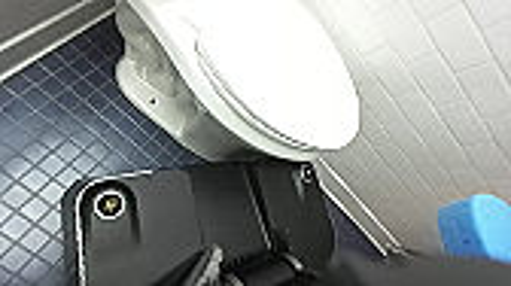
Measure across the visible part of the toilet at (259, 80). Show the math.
Real size ≈ 68.7 cm
Endpoints: (120, 80), (351, 80)
Size in pixels = 351 - 120 = 231 px
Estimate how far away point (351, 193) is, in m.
1.206
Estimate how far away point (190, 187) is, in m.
0.615
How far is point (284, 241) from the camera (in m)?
0.693
